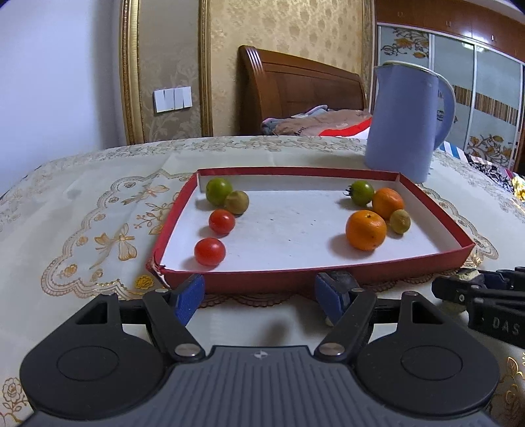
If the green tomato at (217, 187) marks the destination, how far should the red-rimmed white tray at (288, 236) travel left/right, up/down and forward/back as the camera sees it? 8.1 centimeters left, 5.5 centimeters up and 3.1 centimeters forward
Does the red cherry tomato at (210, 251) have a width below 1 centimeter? no
